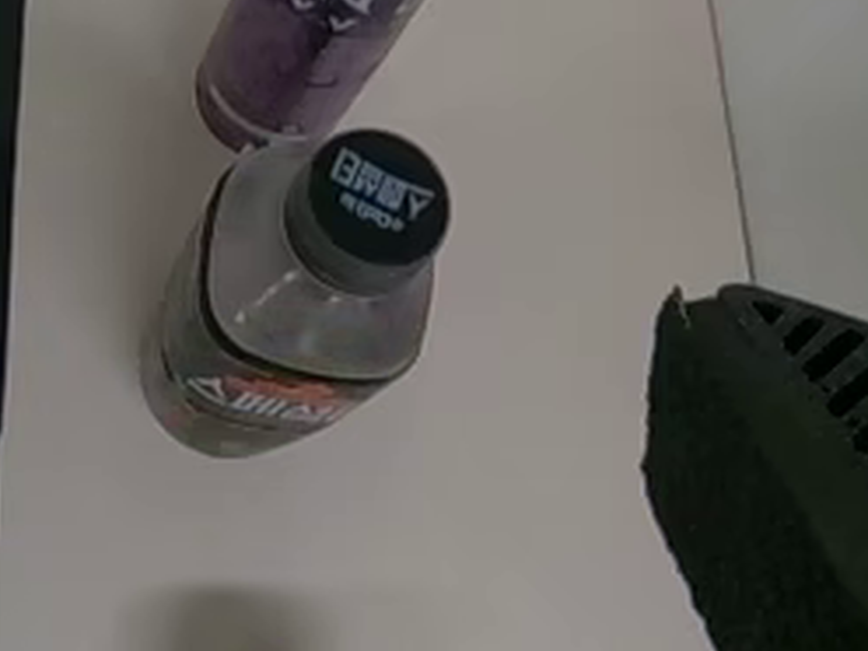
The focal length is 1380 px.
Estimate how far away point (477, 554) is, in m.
0.495
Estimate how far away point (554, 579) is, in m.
0.499
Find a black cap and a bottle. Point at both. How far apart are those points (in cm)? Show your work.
Black cap: at (365, 194), depth: about 34.6 cm
Bottle: at (295, 306), depth: about 36.4 cm
Offset in the image plane: about 3.4 cm
Depth offset = 36.4 - 34.6 = 1.8 cm
Distance = sqrt(offset in the image plane^2 + depth offset^2) = sqrt(3.4^2 + 1.8^2) = 3.8 cm
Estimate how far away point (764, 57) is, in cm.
57.8
